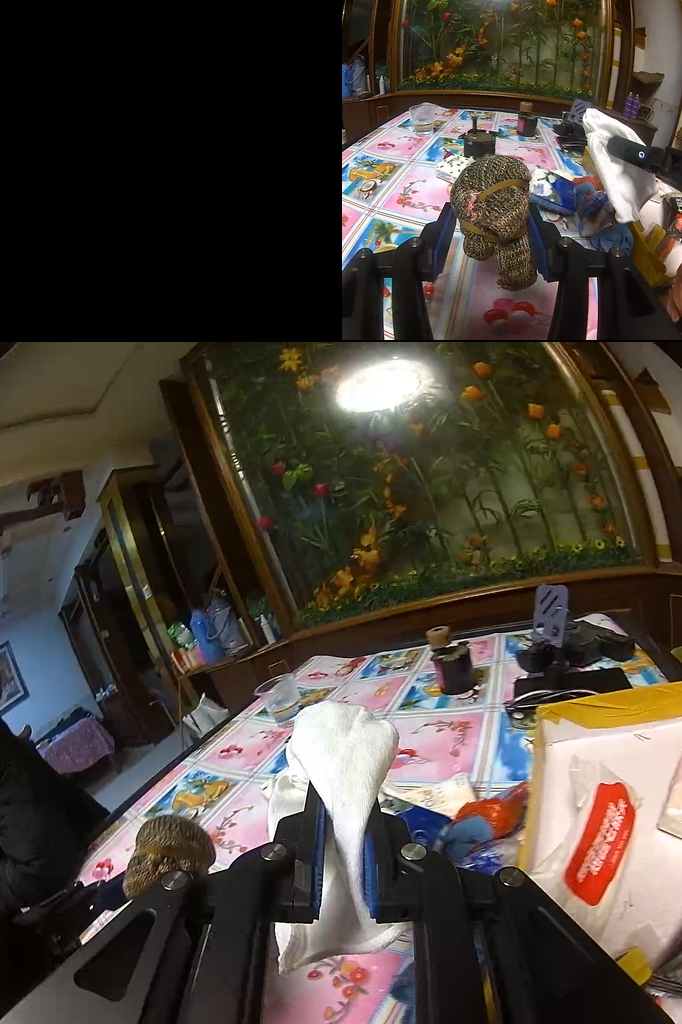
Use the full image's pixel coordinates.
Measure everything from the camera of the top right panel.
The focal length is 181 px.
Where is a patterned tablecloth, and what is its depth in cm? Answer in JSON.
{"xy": [353, 202], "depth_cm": 21.9}
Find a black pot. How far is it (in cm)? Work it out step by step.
Position in the image: (479, 142)
Edges: (464, 133), (495, 152)
Size in the image = sqrt((495 - 464)^2 + (152 - 133)^2) = 36 px
True size: about 6.6 cm
Depth = focal length * true size / size in the image = 181 * 6.6 / 36 = 33.2 cm
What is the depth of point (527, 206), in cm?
10.4
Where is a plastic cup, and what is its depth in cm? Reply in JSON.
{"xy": [422, 118], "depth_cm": 44.2}
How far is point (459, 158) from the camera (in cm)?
31.6
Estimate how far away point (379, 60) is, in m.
1.282
